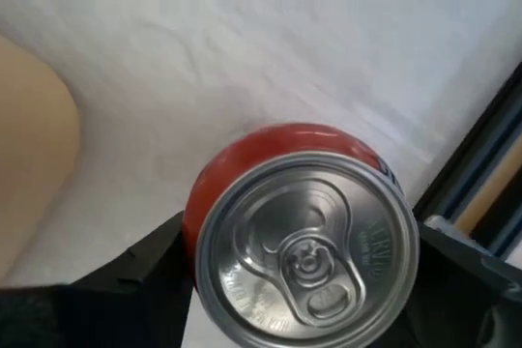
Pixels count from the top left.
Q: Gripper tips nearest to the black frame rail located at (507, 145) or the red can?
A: red can
